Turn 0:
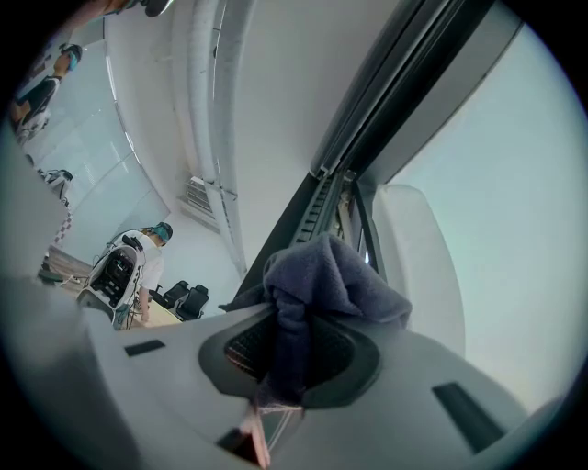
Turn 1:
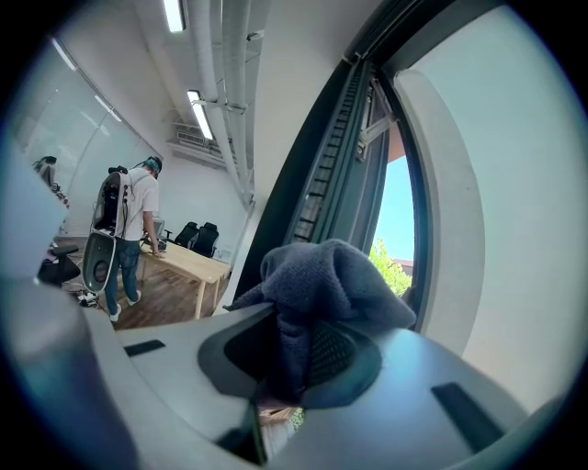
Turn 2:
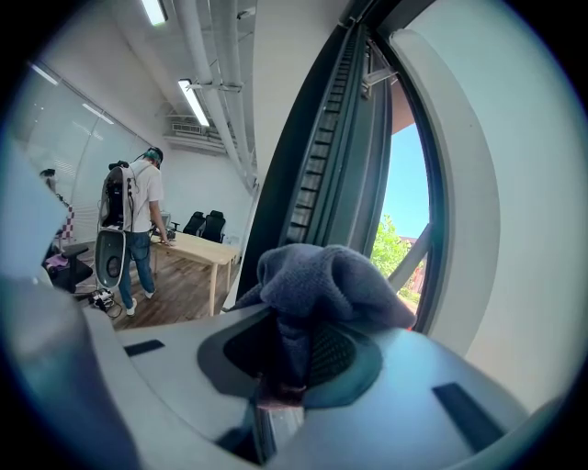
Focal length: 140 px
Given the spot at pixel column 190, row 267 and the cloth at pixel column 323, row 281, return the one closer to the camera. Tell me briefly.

The cloth at pixel column 323, row 281 is nearer.

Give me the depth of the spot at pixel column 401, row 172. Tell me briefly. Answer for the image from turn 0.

Maybe 0.6 ft.

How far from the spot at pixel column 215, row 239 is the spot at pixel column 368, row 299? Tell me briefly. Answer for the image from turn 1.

I get 12.0 ft.

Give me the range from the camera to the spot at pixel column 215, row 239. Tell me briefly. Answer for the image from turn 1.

I'd say 10.3 ft.

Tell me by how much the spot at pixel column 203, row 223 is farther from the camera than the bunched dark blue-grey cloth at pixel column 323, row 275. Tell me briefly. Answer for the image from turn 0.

by 11.8 ft

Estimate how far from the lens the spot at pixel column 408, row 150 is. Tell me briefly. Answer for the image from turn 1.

0.6 ft.

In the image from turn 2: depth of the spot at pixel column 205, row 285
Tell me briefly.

That's 6.6 ft.

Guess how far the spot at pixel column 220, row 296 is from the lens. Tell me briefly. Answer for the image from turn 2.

Its depth is about 5.9 ft.

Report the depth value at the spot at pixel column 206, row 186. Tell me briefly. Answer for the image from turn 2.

Somewhere near 10.3 ft.

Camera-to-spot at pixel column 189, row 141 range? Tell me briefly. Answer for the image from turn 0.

About 7.2 ft from the camera.

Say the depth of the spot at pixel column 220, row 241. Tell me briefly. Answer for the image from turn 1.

It's roughly 10.5 ft from the lens.

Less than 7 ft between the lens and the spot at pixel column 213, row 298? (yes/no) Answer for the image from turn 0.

no

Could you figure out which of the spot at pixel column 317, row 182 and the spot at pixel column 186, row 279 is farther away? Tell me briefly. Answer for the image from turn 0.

The spot at pixel column 186, row 279 is more distant.

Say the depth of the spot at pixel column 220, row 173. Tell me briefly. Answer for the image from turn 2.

Close to 10.5 ft.

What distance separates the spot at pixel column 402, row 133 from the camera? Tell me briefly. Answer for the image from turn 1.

It's about 0.6 ft away.

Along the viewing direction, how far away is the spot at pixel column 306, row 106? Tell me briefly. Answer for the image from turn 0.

Estimated at 0.8 ft.

